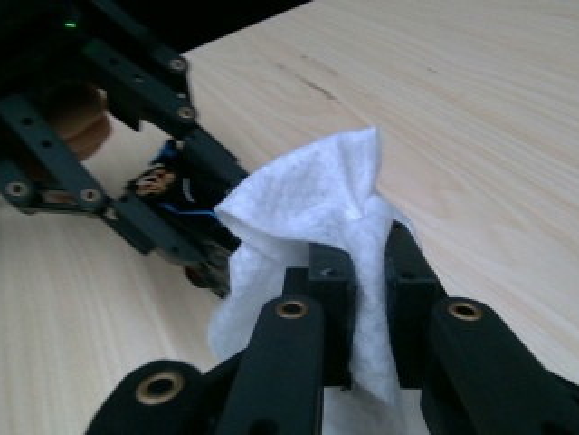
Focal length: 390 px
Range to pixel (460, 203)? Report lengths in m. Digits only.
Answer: 0.21
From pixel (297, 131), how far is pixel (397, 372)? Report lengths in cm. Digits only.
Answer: 23
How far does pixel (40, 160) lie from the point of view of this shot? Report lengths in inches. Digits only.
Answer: 6
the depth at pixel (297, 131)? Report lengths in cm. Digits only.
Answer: 29
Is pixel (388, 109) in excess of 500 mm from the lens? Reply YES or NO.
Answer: NO
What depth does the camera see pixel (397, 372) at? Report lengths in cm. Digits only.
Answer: 8
